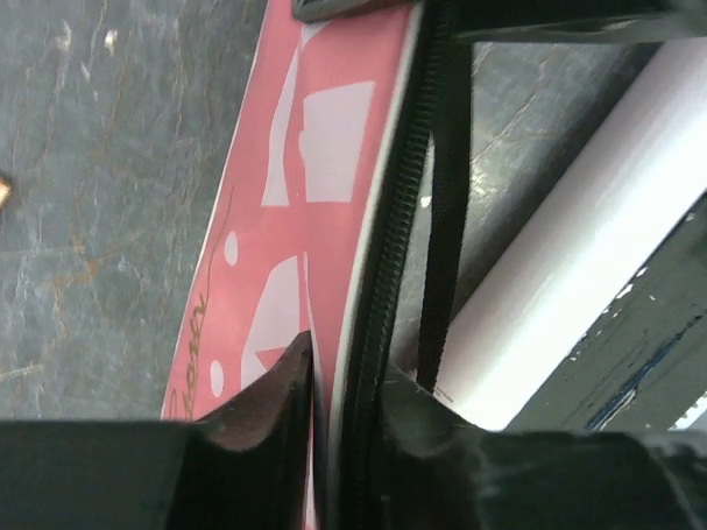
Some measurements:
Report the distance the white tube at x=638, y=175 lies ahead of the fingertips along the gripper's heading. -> Approx. 0.115m.
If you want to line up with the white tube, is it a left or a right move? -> I'm going with right.
